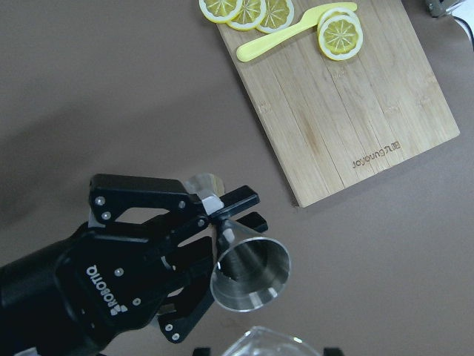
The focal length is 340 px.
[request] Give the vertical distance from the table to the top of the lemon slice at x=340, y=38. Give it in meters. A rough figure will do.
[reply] 0.03 m.
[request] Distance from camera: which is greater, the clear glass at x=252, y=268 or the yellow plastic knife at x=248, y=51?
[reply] The yellow plastic knife.
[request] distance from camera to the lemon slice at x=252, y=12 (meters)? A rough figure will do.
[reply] 0.45 m.
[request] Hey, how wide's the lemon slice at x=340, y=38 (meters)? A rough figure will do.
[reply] 0.06 m.
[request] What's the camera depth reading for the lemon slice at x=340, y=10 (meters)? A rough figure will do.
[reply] 0.45 m.
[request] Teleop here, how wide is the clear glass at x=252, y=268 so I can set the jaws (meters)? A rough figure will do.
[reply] 0.05 m.
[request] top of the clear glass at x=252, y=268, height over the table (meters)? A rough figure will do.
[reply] 0.29 m.
